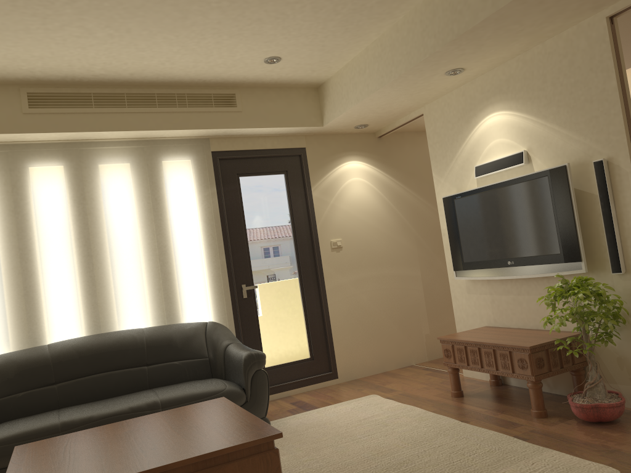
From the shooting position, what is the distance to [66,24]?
353 cm

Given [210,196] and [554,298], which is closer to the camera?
[554,298]

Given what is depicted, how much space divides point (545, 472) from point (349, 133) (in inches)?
157

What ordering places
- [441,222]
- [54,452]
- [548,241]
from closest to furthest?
[54,452]
[548,241]
[441,222]

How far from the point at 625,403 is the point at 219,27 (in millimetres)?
3646

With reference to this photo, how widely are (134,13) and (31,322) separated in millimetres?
2627

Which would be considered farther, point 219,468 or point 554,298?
point 554,298

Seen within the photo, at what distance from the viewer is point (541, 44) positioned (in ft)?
13.0

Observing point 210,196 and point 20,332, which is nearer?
point 20,332

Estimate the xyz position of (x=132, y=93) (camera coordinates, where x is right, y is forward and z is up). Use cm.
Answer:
(-159, 474, 124)

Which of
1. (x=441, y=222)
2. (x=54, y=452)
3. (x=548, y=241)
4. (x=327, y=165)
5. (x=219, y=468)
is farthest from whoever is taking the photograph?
(x=327, y=165)

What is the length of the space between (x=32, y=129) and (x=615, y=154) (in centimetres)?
431

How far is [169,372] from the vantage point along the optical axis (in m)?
4.46

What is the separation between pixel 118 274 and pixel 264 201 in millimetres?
1574

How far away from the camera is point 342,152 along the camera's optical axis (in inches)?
232

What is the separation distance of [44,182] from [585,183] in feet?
13.9

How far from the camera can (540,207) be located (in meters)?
3.99

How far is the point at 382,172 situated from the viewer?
20.0ft

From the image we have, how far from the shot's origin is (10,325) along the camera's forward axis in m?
4.42

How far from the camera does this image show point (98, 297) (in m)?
4.72

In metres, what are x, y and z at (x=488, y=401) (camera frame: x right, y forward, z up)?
(1.35, 4.25, -1.28)

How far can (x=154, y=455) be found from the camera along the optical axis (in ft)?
8.20

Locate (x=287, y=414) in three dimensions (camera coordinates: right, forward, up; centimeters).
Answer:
(-24, 470, -153)
